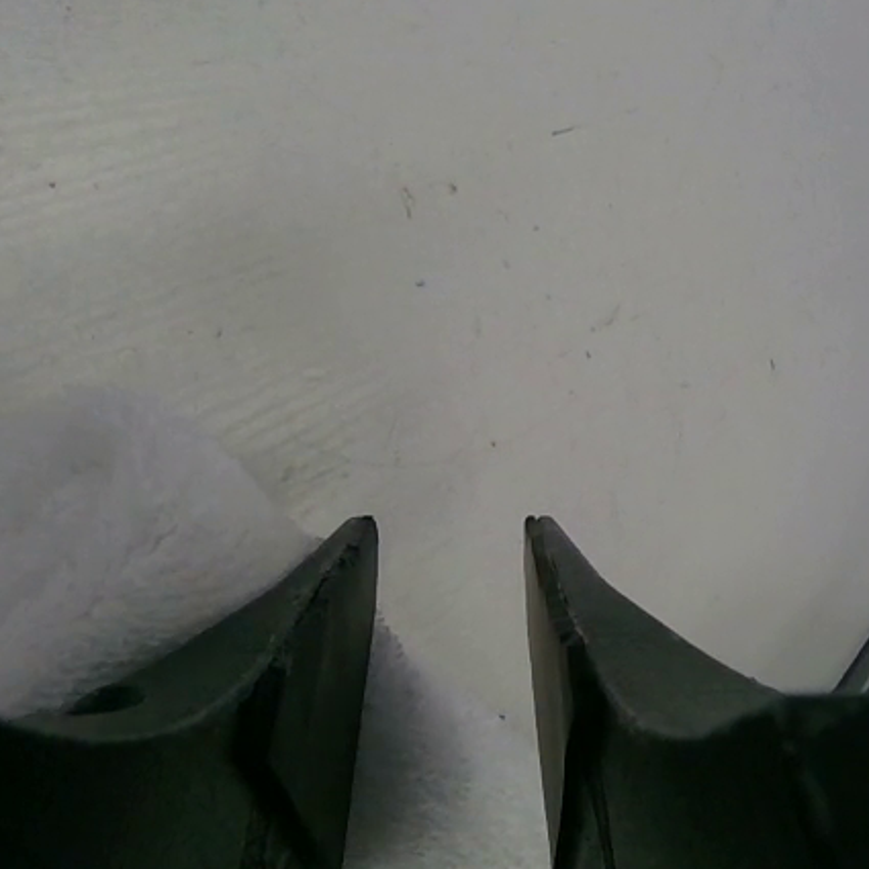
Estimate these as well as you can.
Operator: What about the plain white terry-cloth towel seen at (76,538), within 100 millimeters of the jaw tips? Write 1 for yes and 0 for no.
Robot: 1
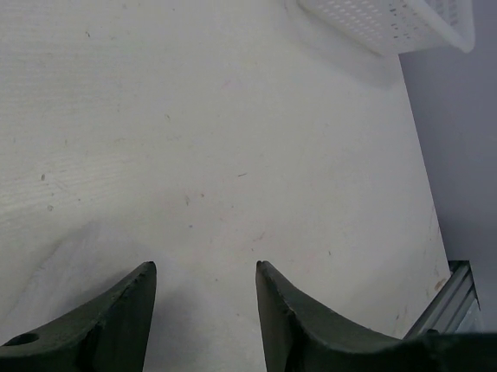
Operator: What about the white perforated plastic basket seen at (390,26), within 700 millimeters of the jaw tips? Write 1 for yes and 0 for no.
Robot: 1
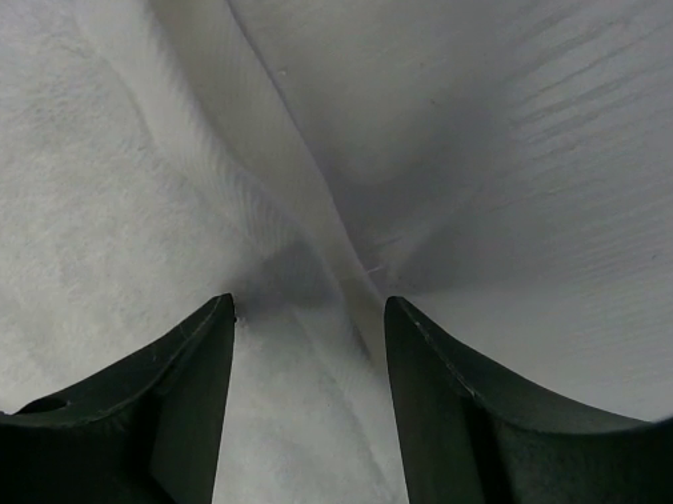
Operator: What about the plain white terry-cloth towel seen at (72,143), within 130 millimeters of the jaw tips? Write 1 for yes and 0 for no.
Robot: 1
